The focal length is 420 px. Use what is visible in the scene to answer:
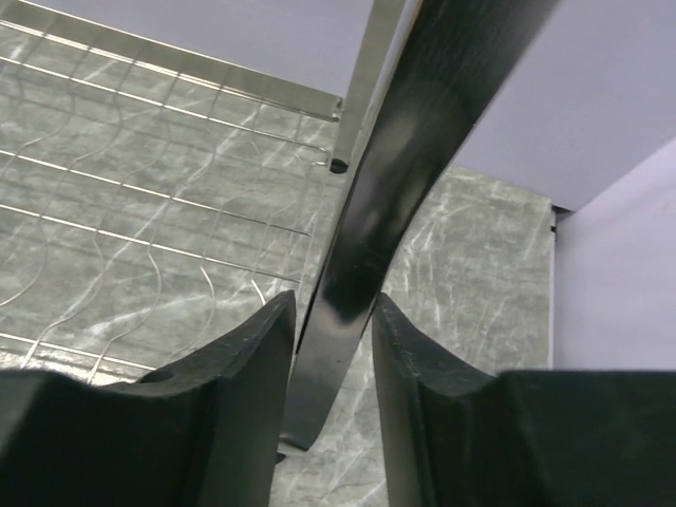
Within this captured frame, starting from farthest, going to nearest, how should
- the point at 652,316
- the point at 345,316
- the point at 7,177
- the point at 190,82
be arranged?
the point at 190,82, the point at 7,177, the point at 652,316, the point at 345,316

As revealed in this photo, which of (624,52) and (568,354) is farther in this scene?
(568,354)

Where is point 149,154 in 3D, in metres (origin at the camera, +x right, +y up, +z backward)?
(-0.180, 0.088, -0.377)

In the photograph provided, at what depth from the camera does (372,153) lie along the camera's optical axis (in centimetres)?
9.1

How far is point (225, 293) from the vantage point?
33.8 centimetres

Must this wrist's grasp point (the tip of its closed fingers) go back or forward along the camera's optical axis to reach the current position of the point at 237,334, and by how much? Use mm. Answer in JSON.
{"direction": "back", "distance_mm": 47}

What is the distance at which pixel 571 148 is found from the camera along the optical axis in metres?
0.394

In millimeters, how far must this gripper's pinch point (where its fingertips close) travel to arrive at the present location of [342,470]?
207

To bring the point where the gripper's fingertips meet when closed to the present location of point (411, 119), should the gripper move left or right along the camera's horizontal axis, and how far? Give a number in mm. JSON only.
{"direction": "right", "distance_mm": 19}

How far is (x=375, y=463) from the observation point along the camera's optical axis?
1.011 ft

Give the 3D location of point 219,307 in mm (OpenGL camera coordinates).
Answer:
(-102, -45, -332)

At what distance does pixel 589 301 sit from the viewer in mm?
392

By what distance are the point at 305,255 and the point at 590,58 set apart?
10.87 inches

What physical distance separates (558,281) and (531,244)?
0.170 feet

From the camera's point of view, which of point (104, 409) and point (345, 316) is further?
point (345, 316)

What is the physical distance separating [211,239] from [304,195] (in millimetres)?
95

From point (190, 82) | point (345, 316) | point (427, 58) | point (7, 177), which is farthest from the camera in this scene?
point (190, 82)

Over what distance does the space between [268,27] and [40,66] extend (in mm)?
224

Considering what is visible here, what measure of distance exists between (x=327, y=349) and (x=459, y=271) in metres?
0.282

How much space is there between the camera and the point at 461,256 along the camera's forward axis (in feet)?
1.317

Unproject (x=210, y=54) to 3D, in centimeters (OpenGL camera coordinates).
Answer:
(-13.5, 19.6, -41.0)

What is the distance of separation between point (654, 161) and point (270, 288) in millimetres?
360

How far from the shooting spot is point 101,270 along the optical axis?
325mm

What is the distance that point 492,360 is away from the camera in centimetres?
36.3

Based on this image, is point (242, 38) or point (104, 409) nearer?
point (104, 409)

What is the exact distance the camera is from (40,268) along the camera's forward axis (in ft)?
1.034

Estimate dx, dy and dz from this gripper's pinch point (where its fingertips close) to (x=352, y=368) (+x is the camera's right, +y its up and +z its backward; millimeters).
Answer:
(10, -75, -184)
